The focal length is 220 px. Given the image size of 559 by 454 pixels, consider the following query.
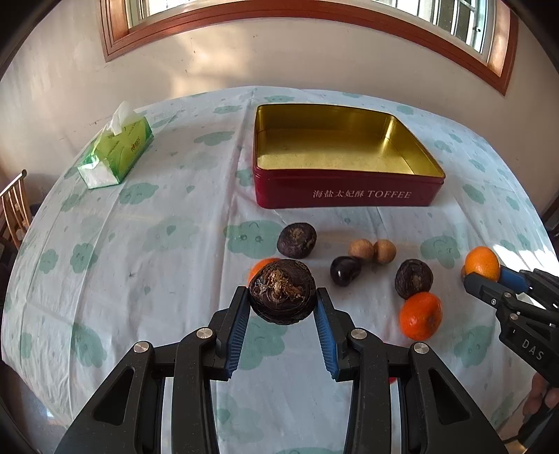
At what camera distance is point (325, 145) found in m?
0.303

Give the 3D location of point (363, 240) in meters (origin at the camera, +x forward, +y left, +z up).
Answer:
(0.182, -0.074, -0.003)

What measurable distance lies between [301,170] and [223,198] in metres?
0.099

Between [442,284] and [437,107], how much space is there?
2.436 ft

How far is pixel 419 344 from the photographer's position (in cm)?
6.1

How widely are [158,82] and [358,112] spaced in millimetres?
682

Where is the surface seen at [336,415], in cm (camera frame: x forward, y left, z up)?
(11.8, -4.2, -13.6)

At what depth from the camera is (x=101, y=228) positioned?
214 mm

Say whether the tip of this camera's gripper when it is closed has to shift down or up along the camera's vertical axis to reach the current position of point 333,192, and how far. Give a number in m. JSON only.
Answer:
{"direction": "up", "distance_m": 0.080}

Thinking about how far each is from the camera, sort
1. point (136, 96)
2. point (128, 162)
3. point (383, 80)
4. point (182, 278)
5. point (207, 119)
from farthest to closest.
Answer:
point (136, 96) → point (383, 80) → point (207, 119) → point (128, 162) → point (182, 278)

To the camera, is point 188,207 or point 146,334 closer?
point 146,334

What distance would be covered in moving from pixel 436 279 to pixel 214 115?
46.3 centimetres

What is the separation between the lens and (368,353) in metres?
0.061

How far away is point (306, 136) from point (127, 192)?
11.35 inches

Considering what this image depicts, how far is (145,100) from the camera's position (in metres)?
0.561

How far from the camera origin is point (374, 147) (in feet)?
1.013

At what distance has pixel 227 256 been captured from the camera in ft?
0.646

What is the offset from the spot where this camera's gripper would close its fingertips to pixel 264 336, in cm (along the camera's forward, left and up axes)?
(2.6, 1.3, -4.4)

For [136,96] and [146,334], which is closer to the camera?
[146,334]

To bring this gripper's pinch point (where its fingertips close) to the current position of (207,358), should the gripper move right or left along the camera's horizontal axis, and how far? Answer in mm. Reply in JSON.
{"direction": "left", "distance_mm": 26}

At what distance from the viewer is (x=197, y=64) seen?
18.96 inches

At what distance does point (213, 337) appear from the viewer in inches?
2.81

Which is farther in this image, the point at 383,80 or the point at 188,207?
the point at 383,80

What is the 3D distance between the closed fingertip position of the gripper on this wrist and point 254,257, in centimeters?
7.2

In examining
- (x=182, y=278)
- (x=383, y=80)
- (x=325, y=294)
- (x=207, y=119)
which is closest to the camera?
(x=325, y=294)

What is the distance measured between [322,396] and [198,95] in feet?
2.083

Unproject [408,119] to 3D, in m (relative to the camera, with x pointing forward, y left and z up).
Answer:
(0.403, -0.313, 0.288)
